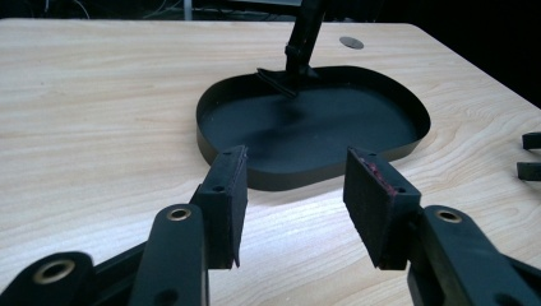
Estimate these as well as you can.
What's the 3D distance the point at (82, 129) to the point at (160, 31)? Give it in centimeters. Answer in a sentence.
The straight-line distance between the point at (82, 129) and the point at (160, 31) is 22.9 cm.

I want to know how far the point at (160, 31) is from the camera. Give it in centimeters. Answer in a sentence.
Seen from the camera, the point at (160, 31) lies at a depth of 43.1 cm.

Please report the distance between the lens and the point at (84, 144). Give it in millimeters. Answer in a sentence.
The point at (84, 144) sits 263 mm from the camera.

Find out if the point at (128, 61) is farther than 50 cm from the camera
no

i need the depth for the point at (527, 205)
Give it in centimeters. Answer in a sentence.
The camera sees the point at (527, 205) at a depth of 31.8 cm.

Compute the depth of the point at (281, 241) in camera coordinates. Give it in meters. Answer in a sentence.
The point at (281, 241) is at a depth of 0.235 m.

